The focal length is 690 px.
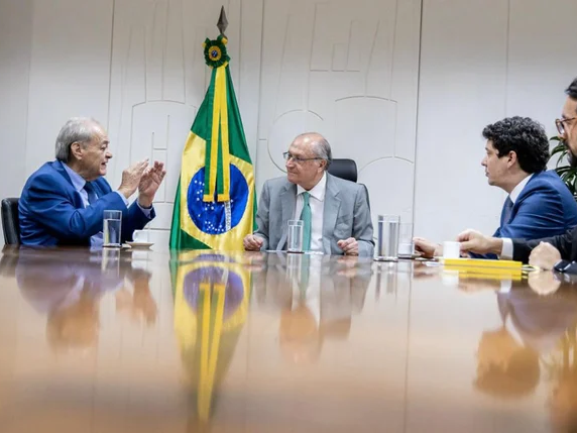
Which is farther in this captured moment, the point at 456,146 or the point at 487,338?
the point at 456,146

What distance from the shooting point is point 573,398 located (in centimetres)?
33

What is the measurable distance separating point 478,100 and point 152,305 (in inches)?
181

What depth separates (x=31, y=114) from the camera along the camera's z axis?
536cm

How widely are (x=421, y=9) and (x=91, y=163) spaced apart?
2851 mm

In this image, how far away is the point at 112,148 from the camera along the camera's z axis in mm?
5276

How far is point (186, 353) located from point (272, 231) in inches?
127

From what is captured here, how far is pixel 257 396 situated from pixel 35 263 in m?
1.19

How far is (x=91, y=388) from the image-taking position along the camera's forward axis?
300mm

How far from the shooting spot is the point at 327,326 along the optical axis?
1.97 feet

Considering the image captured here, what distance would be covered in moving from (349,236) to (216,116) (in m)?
1.67

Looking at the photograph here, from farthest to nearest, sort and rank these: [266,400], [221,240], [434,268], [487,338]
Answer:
1. [221,240]
2. [434,268]
3. [487,338]
4. [266,400]

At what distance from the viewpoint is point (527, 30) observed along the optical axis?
16.1 ft

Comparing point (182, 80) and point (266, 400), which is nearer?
point (266, 400)

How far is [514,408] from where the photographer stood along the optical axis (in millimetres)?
304

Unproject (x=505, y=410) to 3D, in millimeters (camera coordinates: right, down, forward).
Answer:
(95, 84, 301)

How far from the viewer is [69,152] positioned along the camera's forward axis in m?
3.24

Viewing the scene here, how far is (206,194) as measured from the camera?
469 centimetres

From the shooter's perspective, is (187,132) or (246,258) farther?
(187,132)

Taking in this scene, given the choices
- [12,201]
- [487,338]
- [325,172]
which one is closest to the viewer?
[487,338]

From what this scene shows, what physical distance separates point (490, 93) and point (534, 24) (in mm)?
566

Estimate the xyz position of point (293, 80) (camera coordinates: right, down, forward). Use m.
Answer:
(0.03, -1.01, 5.14)

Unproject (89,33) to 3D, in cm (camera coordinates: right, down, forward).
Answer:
(-154, -141, 533)
